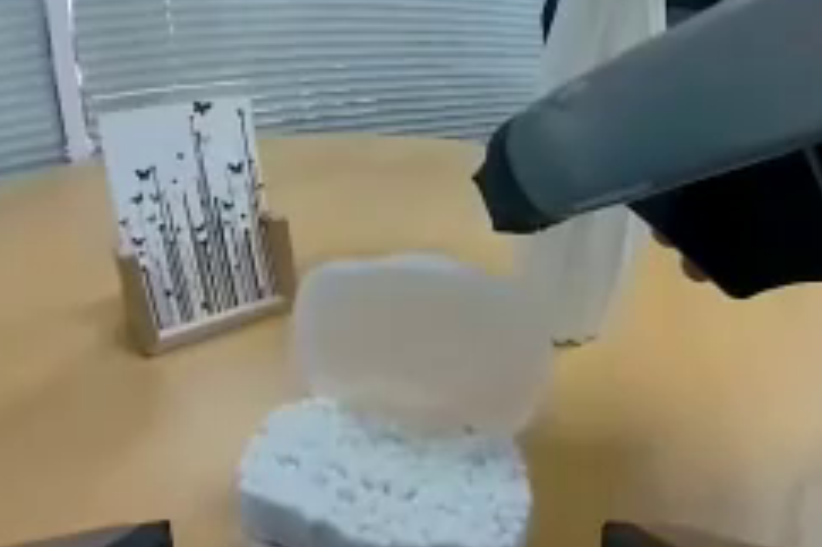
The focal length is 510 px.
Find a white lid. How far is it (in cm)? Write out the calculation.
Location: (422, 338)
Edges: (296, 330), (550, 351)
Size in the image = sqrt((550 - 296)^2 + (351 - 330)^2) = 255 px
Physical size: about 7.0 cm
Depth = focal length * physical size / size in the image = 510 * 7.0 / 255 = 14.0 cm
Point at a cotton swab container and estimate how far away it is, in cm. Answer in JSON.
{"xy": [385, 494], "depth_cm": 11.1}
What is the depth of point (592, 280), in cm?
28.0
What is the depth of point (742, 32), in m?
0.078
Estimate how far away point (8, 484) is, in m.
0.186
